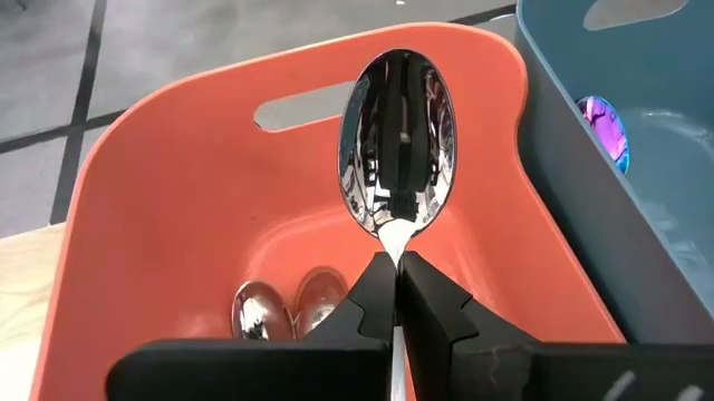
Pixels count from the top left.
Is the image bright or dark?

Bright and evenly lit

In this picture, how far from the camera is the point at [442, 221] (cm)?

About 24.1 centimetres

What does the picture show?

A black gripper holds a shiny spoon over an orange bin with more shiny spoon-like objects inside, next to a blue-grey bin with a purple and blue shiny object in it.

Tell me if the point located at [469, 240] is beyond 10 centimetres from the camera.

Yes

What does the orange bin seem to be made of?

It seems to be made of plastic.

